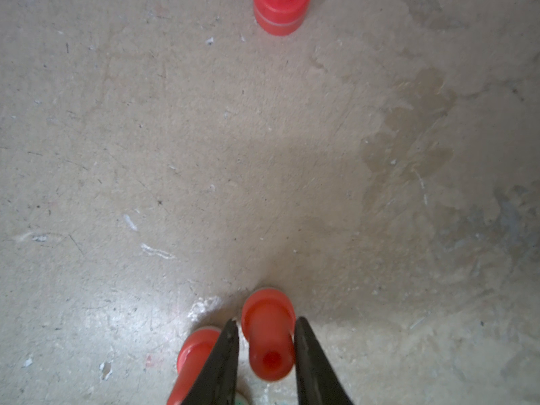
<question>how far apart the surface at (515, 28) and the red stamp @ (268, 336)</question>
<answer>Roughly 187 mm.</answer>
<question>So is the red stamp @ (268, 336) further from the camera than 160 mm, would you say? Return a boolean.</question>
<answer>false</answer>
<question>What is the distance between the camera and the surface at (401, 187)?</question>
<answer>It's roughly 122 mm from the lens.</answer>
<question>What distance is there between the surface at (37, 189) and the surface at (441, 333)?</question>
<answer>approx 221 mm</answer>
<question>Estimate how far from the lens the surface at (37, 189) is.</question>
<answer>Estimated at 108 mm.</answer>
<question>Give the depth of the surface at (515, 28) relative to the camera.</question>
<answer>I'd estimate 121 mm.</answer>
